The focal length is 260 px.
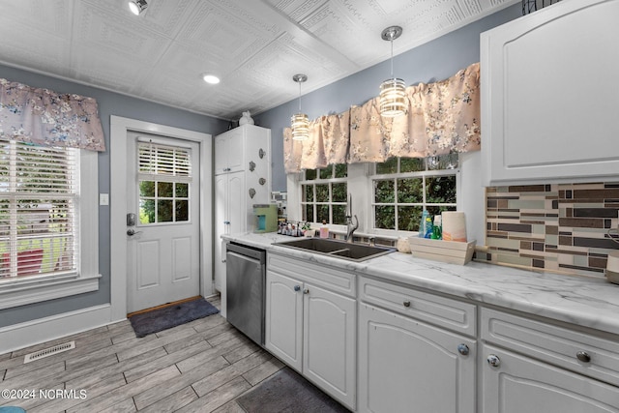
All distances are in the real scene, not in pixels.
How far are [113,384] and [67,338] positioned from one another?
109 cm

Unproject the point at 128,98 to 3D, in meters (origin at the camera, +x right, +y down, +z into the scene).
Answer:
(-1.98, -1.18, 2.87)

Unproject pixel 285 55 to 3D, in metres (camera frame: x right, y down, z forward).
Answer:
(-0.19, -1.21, 2.11)

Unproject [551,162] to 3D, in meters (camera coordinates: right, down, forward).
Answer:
(1.08, -0.19, 1.17)

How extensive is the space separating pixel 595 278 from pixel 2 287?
4128 mm

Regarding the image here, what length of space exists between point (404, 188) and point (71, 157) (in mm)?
3138

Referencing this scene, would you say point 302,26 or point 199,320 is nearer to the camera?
point 302,26

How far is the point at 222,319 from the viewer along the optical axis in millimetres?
2842

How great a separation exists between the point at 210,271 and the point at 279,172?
1.64m

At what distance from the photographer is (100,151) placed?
8.70 feet

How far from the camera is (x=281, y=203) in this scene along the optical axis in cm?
311

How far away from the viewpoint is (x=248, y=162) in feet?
9.98

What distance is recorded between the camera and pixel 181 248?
3.36 meters

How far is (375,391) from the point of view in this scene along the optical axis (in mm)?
1421

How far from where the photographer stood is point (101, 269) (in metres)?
2.70

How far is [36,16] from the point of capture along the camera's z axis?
1.66 metres

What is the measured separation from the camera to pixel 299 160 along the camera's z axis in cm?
281

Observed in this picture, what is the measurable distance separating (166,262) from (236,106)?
6.89 feet

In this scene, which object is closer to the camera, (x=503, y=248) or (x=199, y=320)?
(x=503, y=248)

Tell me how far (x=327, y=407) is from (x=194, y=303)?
2.25 meters

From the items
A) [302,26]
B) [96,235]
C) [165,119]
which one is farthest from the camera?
[165,119]

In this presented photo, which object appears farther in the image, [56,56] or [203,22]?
[56,56]

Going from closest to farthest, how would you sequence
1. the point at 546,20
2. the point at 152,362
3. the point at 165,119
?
the point at 546,20
the point at 152,362
the point at 165,119
